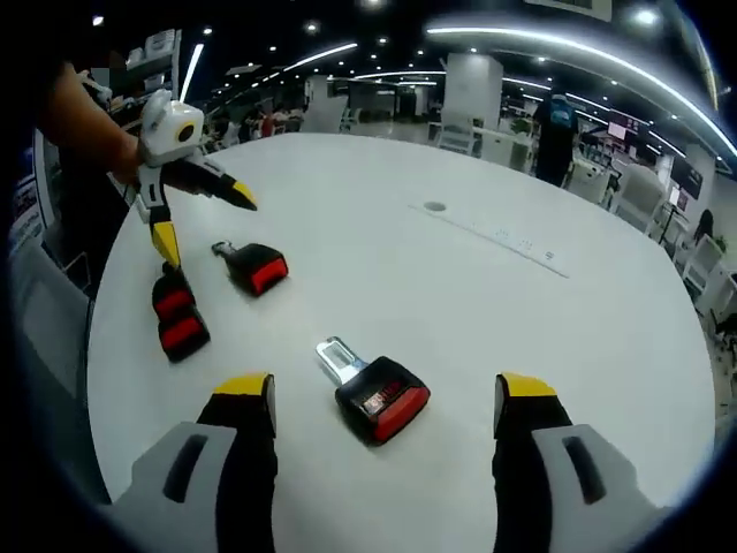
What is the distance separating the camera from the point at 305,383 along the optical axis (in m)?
0.165

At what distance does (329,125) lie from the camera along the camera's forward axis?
4.340 ft

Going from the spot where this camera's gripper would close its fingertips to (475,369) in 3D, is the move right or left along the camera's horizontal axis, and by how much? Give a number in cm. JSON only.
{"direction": "right", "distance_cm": 7.6}

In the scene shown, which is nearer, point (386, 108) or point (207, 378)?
point (207, 378)

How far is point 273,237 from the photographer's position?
1.098 ft

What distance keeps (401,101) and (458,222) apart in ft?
19.102

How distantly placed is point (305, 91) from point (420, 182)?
6283 millimetres

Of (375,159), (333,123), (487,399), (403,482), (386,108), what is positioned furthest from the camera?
(386,108)

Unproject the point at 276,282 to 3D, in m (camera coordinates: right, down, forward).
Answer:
(-0.110, 0.010, 0.255)

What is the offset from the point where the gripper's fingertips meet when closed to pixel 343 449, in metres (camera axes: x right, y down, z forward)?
(-0.025, 0.052, 0.001)

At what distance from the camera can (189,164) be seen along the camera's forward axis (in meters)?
0.217

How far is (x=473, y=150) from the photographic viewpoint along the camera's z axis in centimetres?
240.3

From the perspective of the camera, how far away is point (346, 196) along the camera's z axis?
461mm

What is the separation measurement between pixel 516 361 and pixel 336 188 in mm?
465

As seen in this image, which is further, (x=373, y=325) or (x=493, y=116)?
(x=493, y=116)

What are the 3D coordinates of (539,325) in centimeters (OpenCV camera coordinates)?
(17.0, 5.4, 21.0)

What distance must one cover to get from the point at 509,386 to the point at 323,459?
0.123 metres

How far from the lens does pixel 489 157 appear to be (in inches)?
92.33

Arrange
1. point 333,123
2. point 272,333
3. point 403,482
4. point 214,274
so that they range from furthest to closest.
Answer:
point 333,123, point 214,274, point 272,333, point 403,482

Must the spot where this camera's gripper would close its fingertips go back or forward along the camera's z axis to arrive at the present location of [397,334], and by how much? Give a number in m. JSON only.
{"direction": "forward", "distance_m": 0.081}

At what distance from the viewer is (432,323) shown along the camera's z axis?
8.54 inches

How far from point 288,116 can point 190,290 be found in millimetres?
5342

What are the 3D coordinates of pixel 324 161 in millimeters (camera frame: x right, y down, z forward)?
(-162, -345, 689)

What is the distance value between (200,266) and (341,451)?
0.295 m

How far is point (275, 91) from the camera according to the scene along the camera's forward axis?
455.3cm

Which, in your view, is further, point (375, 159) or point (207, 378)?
point (375, 159)

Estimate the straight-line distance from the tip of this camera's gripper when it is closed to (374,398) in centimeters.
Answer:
1.7
